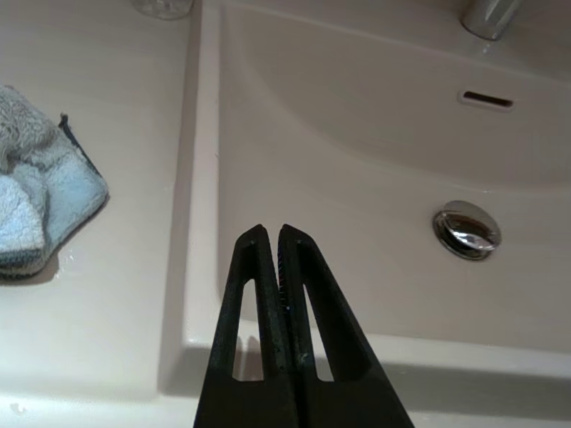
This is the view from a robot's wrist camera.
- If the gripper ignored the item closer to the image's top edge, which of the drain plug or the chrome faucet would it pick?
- The drain plug.
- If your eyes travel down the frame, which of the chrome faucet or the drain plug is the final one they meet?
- The drain plug.
